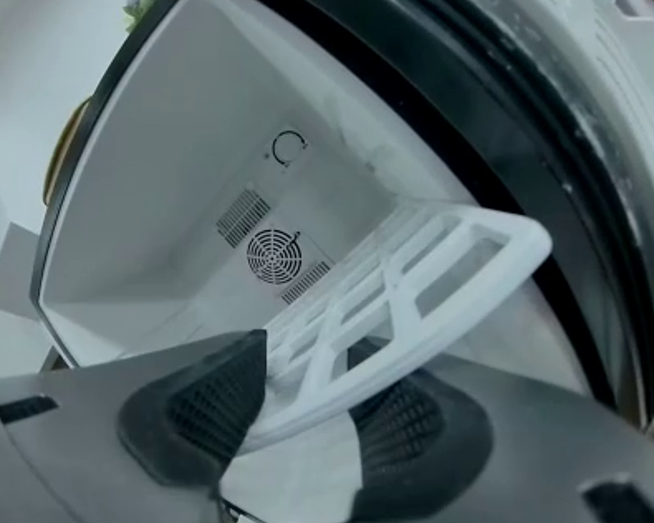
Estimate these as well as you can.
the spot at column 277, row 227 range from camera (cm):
33.1
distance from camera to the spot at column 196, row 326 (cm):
36.9
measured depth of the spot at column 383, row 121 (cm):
9.9
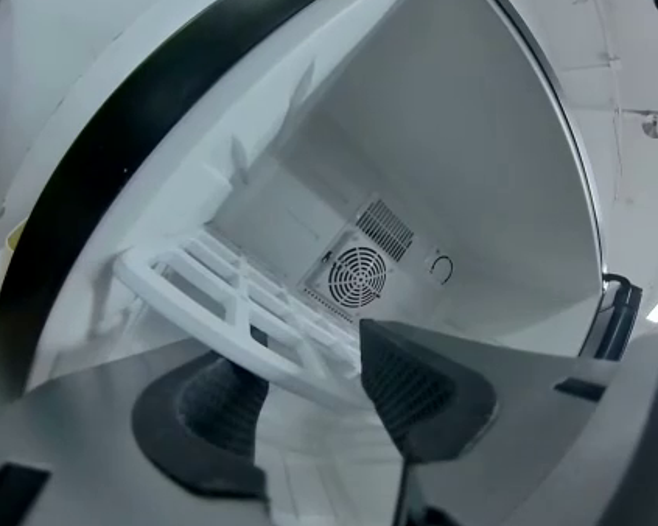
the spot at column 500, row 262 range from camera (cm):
28.1
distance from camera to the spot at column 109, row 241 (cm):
4.5
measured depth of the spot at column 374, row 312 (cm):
32.6
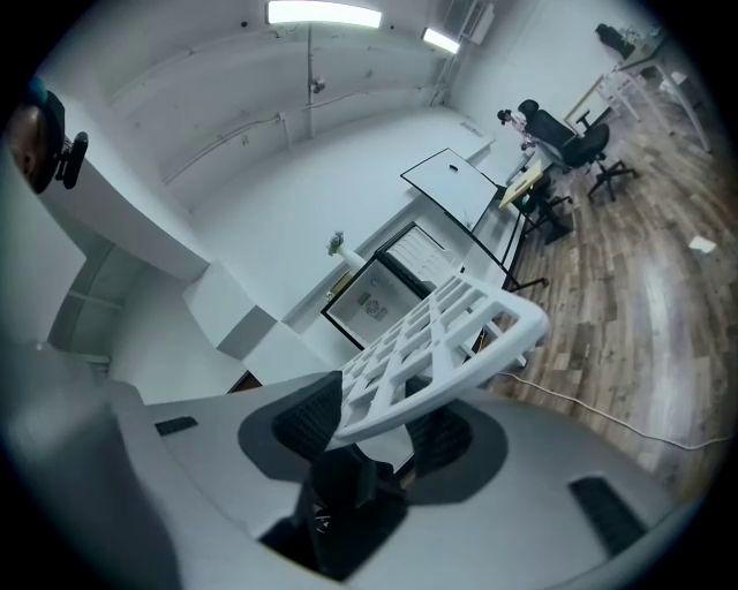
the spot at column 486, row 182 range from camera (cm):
173.4
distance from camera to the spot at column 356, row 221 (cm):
145.6
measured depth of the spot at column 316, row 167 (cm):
156.9
